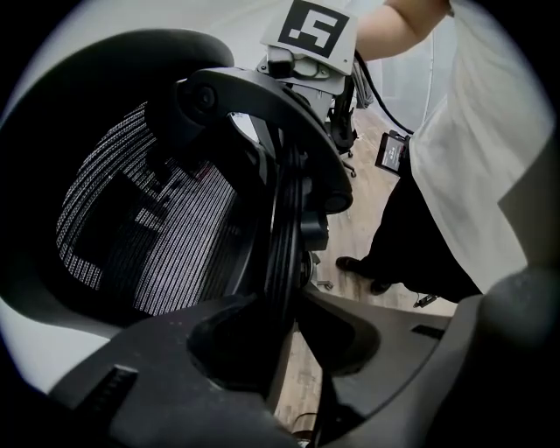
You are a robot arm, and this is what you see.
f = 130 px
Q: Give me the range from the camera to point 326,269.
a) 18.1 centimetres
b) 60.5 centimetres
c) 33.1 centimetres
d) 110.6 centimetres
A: d
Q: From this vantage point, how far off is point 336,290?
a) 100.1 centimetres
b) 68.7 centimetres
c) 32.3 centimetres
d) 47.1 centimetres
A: a
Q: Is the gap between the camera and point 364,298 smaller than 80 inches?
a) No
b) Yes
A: b
